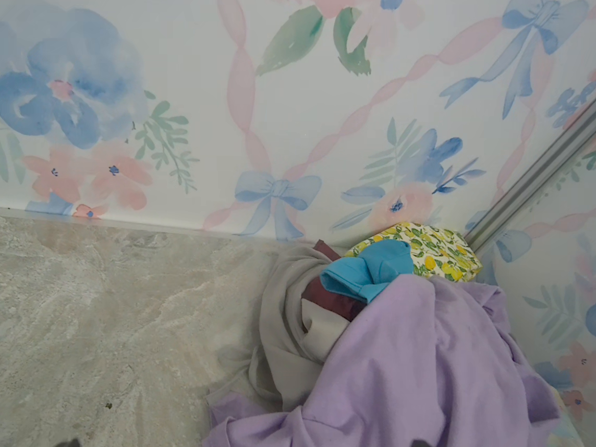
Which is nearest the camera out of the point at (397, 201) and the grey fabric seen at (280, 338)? The grey fabric seen at (280, 338) is the nearer one.
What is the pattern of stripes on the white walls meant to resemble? The walls are not striped; they are decorated with flowers, leaves, ribbons and bows.
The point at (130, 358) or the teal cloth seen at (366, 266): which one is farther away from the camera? The teal cloth seen at (366, 266) lies farther out.
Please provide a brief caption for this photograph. Crumpled fabrics piled in a corner
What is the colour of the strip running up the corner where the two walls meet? Grey
